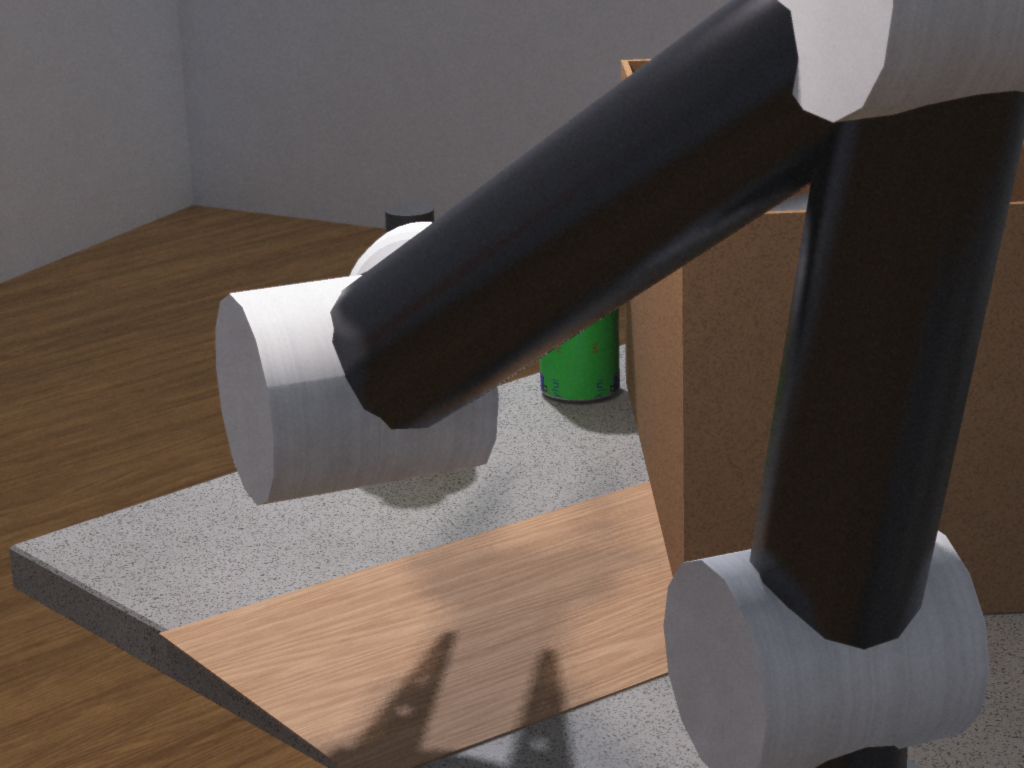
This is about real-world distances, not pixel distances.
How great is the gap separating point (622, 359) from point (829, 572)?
74.3 centimetres

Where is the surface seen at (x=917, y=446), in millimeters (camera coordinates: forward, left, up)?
(831, -147, -23)

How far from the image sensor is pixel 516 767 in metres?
1.060

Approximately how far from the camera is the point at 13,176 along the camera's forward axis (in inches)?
187.54

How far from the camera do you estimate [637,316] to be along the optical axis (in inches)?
56.13

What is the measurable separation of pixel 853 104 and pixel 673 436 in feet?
1.609

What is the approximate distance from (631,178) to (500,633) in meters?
0.423

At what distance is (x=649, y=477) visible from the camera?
1.383 metres

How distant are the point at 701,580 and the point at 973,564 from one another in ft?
1.063

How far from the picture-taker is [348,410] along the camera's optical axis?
94.5cm

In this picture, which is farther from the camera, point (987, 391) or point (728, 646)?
point (987, 391)

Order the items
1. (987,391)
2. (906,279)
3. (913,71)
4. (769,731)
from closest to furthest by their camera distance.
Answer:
(913,71) < (906,279) < (769,731) < (987,391)

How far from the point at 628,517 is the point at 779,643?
18.07 inches

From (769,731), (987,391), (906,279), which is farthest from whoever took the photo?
(987,391)

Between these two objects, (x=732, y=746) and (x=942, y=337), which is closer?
(x=942, y=337)

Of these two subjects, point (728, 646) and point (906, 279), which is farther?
point (728, 646)

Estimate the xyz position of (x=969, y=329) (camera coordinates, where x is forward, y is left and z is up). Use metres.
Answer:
(0.813, -0.162, 0.019)

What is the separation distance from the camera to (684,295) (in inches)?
44.59

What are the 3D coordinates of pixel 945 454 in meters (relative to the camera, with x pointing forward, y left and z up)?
(0.846, -0.160, -0.026)

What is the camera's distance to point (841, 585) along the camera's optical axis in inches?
34.04

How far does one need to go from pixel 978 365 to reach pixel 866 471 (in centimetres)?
33.5

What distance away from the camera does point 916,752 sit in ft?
3.484

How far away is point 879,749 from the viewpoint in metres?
0.911
